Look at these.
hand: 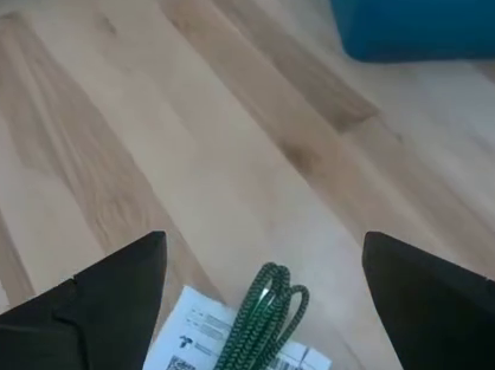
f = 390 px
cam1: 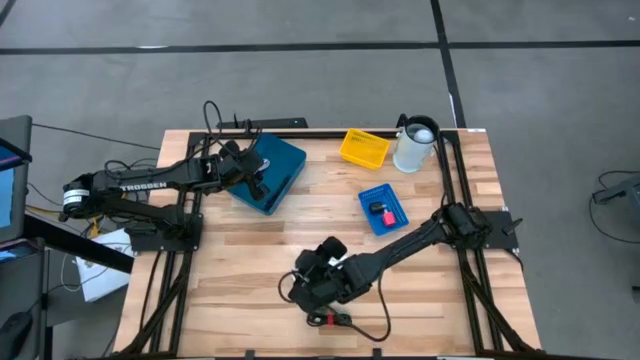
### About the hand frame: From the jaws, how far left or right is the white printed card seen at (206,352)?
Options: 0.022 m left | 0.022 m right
0.022 m left

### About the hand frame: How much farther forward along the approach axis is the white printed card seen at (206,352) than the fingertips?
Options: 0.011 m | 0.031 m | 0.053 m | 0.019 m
0.053 m

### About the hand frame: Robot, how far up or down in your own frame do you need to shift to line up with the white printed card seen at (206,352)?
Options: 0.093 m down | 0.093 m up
0.093 m down

